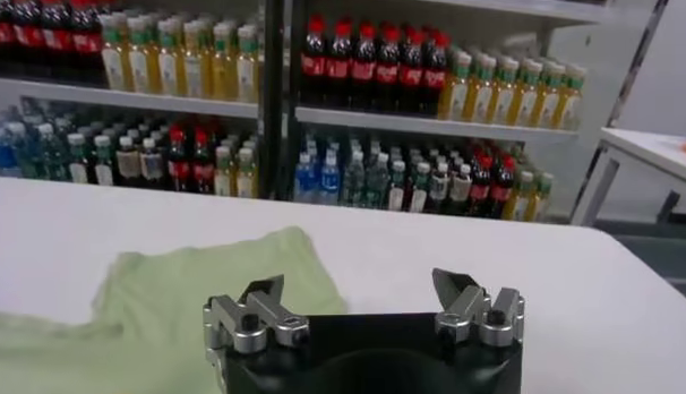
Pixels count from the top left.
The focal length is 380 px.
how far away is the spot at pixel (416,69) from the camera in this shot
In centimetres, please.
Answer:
108.4 centimetres.
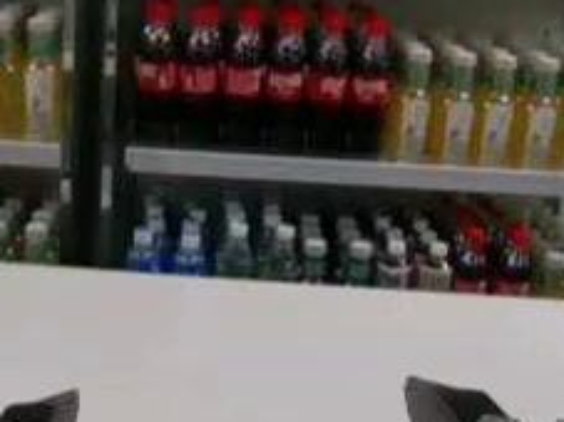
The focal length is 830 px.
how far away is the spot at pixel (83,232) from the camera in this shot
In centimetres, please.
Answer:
131.2 centimetres.
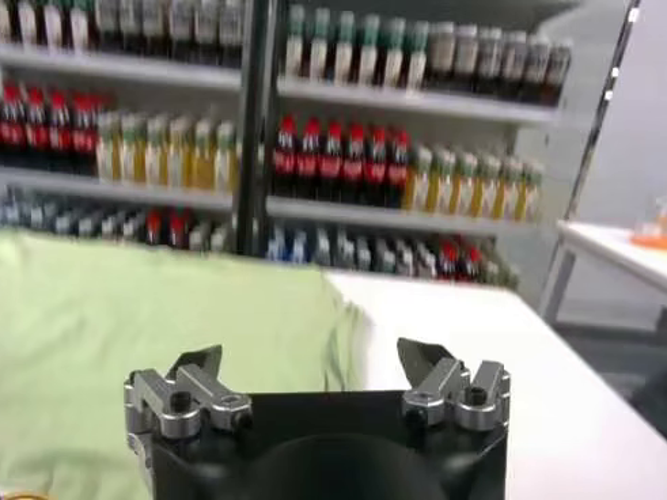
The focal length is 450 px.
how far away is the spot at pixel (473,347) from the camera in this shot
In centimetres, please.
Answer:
43.7 centimetres.
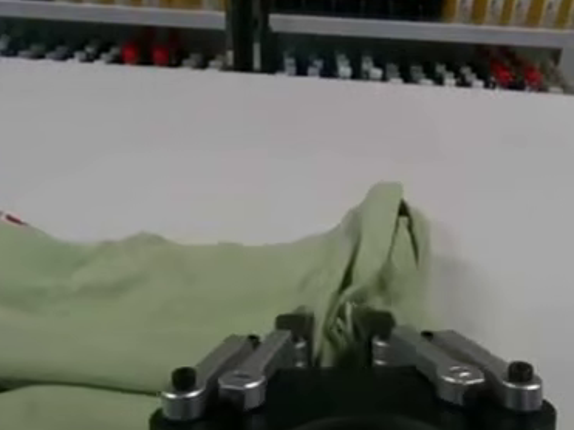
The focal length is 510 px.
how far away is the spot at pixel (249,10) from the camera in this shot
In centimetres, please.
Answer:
117.7 centimetres.
